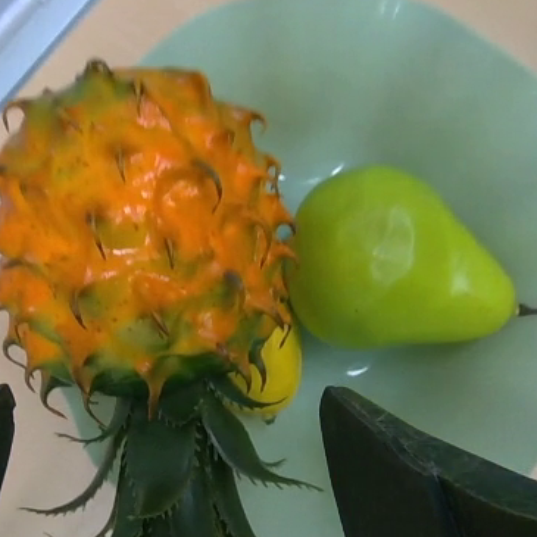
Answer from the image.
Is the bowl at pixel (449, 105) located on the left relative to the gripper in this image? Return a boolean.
False
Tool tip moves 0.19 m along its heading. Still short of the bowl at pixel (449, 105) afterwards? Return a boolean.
False
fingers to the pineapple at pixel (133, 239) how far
I estimate 42 mm.
